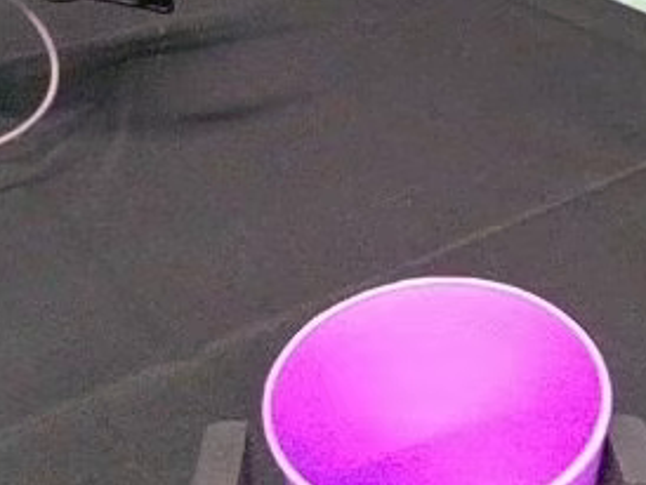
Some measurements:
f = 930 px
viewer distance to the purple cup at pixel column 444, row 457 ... 7.3 inches.
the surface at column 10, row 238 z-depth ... 14.5 inches.
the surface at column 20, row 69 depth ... 19.5 inches.
